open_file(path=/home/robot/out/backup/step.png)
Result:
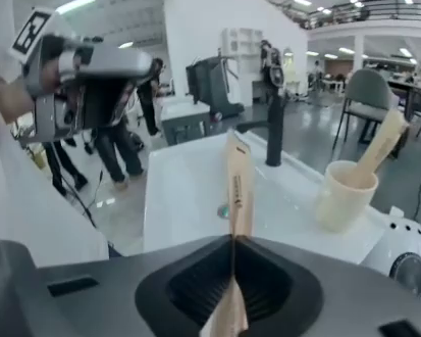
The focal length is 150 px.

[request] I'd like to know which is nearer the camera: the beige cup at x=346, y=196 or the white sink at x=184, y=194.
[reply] The beige cup.
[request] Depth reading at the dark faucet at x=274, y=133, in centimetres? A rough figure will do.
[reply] 34 centimetres.
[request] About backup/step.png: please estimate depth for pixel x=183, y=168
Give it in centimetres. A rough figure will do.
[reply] 48 centimetres.
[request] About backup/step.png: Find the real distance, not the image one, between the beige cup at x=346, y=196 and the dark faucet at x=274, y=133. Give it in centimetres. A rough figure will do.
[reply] 22 centimetres.
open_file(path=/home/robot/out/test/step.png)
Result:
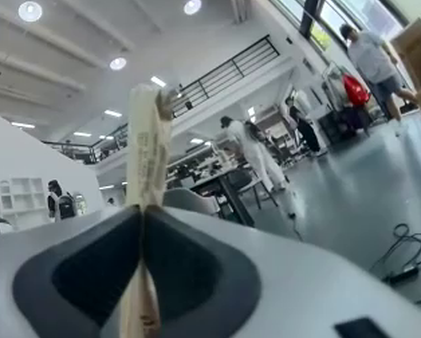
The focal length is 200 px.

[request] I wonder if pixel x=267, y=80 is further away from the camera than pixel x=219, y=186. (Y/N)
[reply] Y.
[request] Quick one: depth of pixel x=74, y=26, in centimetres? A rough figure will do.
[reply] 404 centimetres.
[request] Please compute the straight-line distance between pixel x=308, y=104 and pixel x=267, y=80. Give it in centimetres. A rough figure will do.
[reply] 146 centimetres.
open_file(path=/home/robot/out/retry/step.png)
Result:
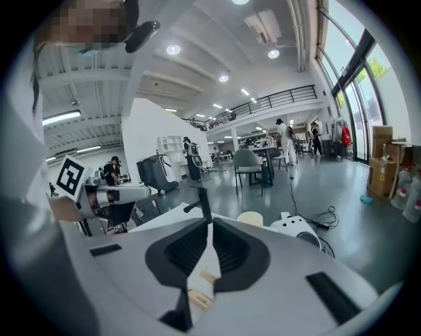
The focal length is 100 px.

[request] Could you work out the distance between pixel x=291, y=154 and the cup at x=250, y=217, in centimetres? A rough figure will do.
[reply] 362 centimetres.
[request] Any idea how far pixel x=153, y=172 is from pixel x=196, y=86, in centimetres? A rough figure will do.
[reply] 731 centimetres.
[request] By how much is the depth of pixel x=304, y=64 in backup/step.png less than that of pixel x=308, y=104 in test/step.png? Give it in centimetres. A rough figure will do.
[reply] 225 centimetres.
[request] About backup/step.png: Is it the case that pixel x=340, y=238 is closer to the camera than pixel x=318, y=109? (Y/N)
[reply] Y.
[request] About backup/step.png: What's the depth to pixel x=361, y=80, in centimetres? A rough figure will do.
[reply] 71 centimetres.
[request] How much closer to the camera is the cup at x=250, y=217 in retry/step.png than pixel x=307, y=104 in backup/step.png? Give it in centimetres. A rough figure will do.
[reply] 287 centimetres.
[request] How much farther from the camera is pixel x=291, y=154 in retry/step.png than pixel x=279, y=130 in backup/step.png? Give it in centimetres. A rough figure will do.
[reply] 247 centimetres.
